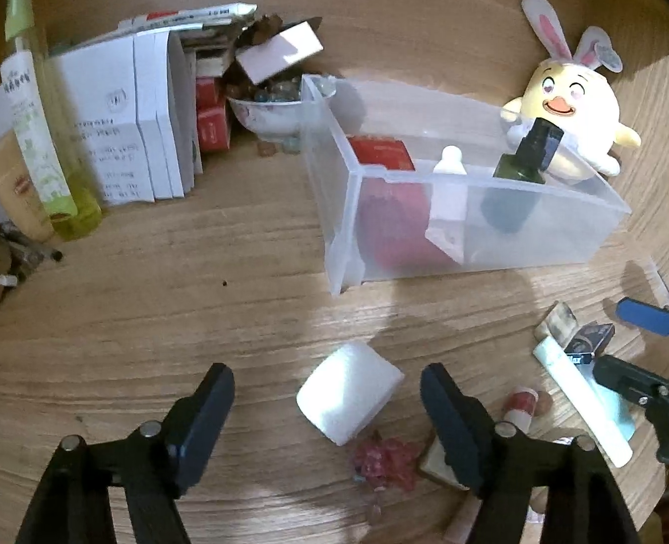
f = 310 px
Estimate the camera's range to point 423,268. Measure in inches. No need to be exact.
7 inches.
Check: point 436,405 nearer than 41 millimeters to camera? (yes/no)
No.
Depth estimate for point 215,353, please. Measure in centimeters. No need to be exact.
14 centimeters.
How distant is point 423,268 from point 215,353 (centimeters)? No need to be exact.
12 centimeters.
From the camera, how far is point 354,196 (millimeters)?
118 millimeters.
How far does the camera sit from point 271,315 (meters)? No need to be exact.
0.16 meters.
